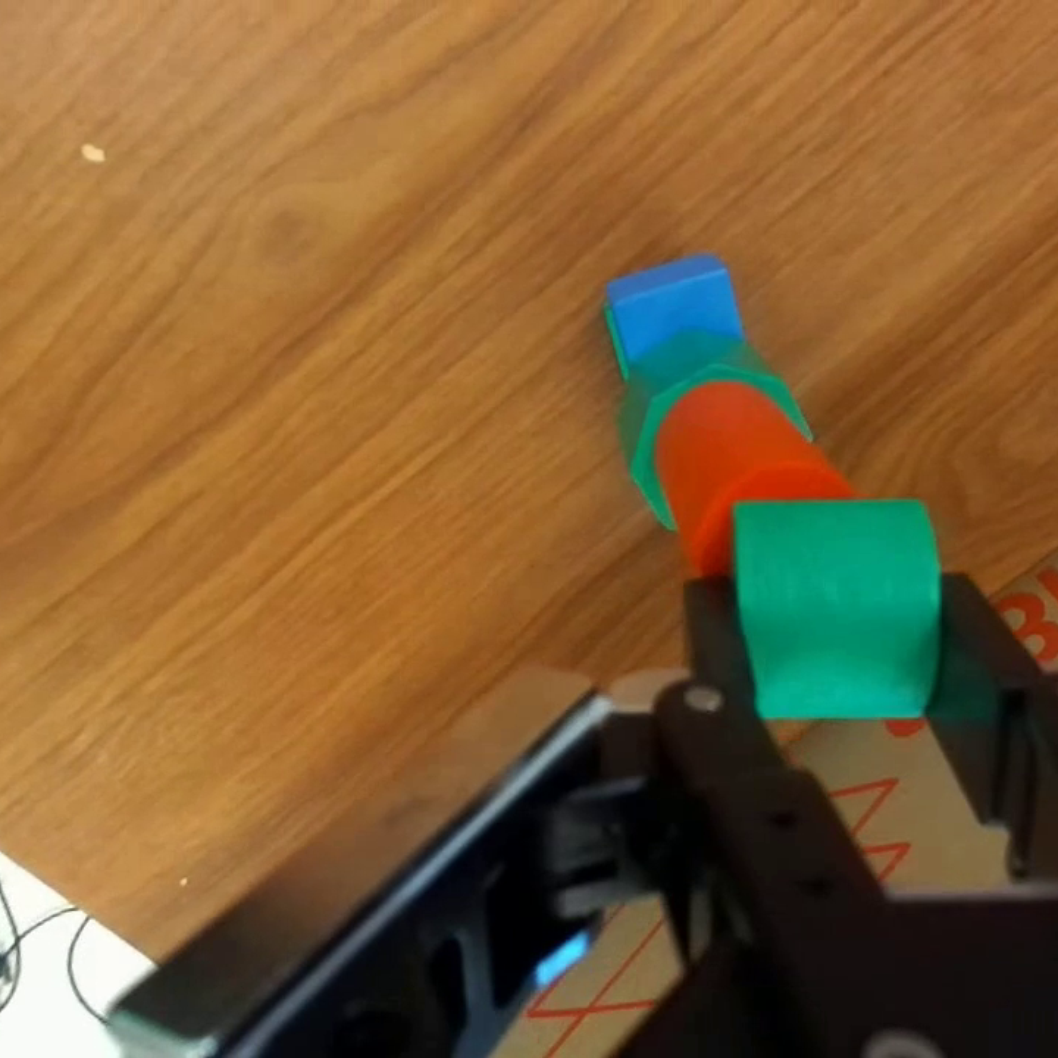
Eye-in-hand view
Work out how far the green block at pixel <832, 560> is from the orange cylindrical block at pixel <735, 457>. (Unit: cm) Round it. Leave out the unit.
4
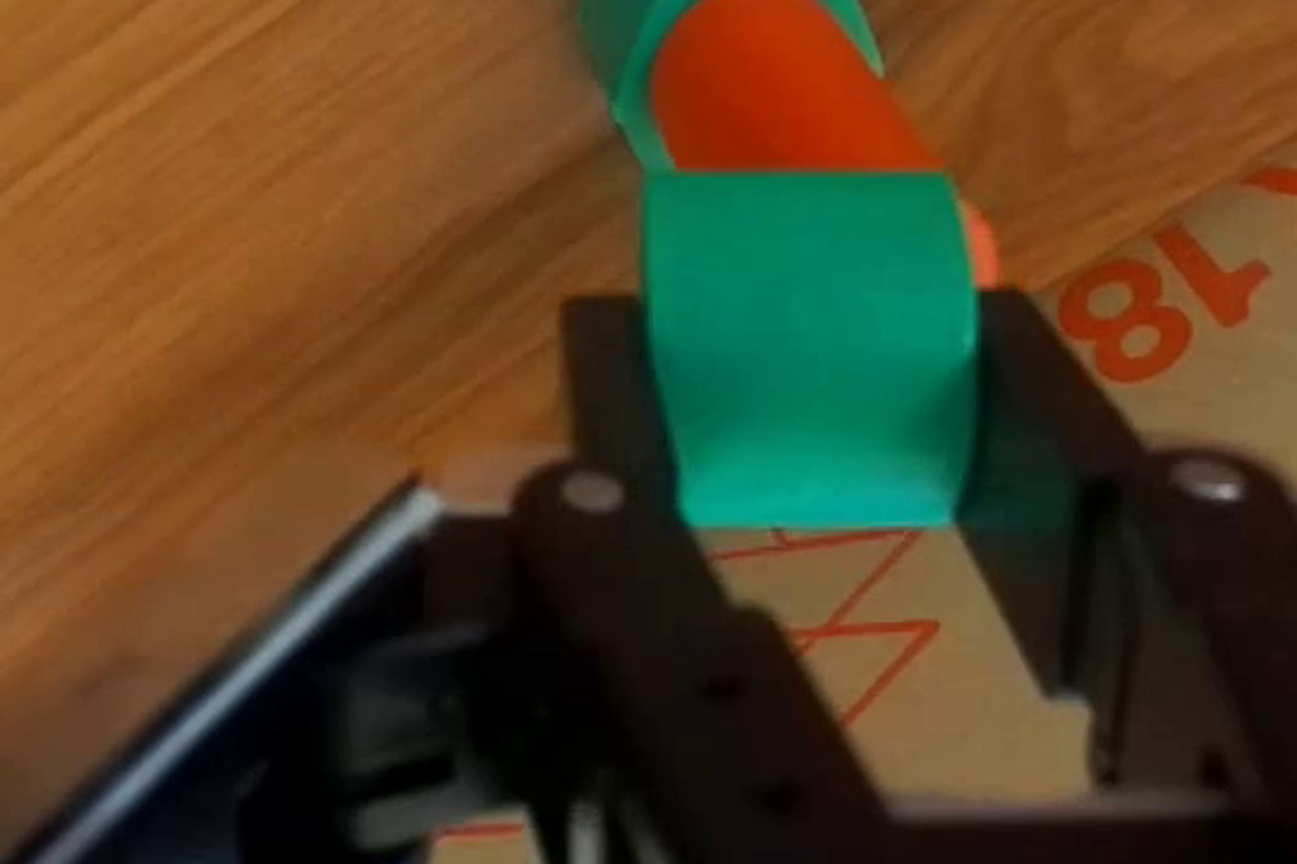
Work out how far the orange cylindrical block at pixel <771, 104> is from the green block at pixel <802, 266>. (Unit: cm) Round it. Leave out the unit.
6
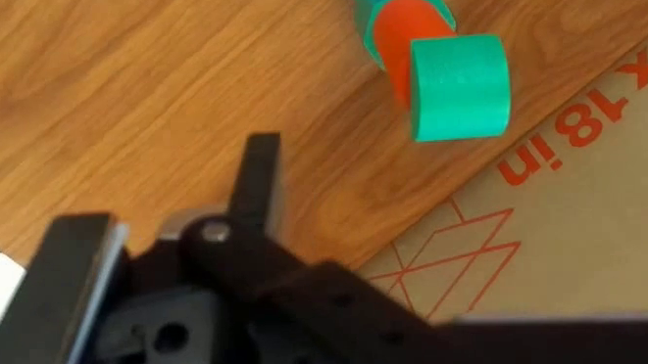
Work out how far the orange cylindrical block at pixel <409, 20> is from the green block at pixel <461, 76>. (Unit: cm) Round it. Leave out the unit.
5
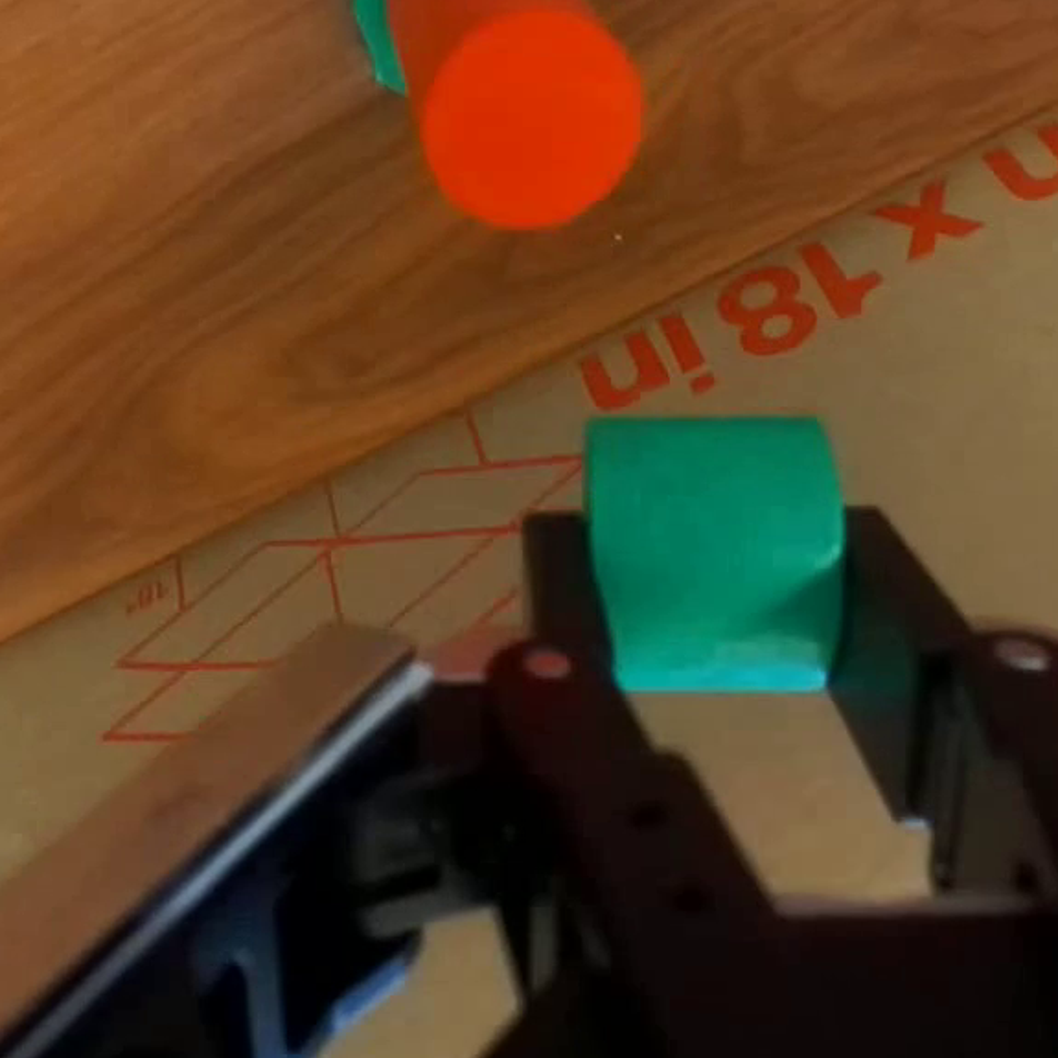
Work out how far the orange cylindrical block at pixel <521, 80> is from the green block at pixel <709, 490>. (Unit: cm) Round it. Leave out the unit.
6
